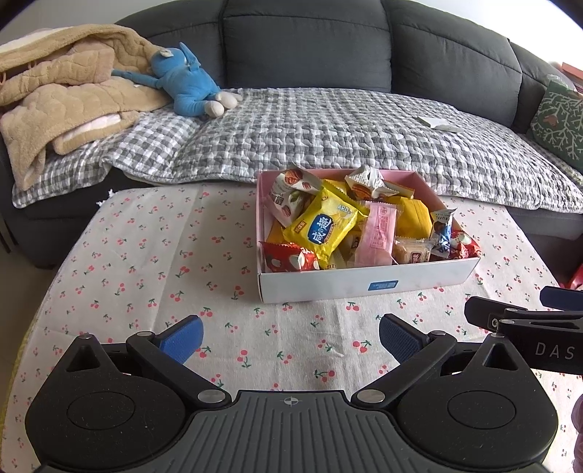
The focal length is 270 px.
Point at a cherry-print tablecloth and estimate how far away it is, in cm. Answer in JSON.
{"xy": [153, 262], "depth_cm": 31.8}
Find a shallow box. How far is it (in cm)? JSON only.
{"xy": [364, 286], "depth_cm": 26.7}
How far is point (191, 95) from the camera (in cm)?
59.6
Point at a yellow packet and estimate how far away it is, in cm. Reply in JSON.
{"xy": [322, 229], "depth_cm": 28.7}
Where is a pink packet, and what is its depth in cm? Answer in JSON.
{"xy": [376, 237], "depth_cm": 27.9}
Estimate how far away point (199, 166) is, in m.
0.431
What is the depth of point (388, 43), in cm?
69.7
